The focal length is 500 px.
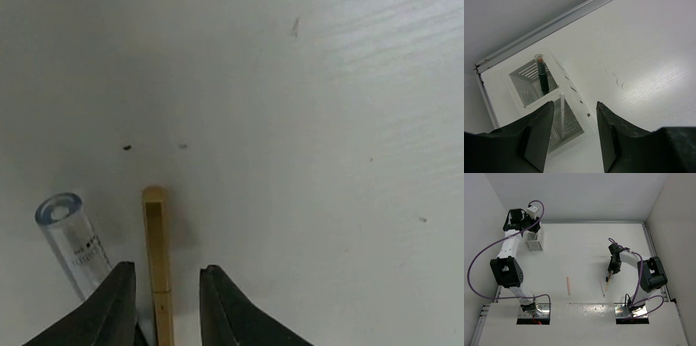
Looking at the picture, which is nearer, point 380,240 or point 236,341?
point 236,341

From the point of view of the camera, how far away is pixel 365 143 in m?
0.137

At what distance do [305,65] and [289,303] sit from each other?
0.089 m

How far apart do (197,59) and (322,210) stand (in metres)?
0.060

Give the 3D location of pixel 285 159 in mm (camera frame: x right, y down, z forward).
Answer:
(14, -4, 138)

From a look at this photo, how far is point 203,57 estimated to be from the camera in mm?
119

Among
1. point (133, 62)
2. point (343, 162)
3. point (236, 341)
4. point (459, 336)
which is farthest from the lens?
point (459, 336)

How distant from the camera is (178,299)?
172mm

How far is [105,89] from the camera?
12.2cm

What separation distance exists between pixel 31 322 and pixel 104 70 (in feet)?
0.353

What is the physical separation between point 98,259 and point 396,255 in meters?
0.094

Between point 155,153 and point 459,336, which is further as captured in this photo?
point 459,336

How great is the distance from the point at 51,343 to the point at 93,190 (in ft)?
0.208

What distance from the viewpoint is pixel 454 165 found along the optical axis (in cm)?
14.3

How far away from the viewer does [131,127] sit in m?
0.129

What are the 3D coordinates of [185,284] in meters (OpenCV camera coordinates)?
(-0.016, 0.038, 0.167)

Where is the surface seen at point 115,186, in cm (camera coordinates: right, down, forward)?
(-3.3, 0.4, 14.0)

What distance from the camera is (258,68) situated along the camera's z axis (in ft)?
0.398

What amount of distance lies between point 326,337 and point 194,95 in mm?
113

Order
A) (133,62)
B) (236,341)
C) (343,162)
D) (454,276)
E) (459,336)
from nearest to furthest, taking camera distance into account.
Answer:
(236,341) → (133,62) → (343,162) → (454,276) → (459,336)

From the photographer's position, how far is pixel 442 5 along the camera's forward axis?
11.6 centimetres

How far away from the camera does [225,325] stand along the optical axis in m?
0.094
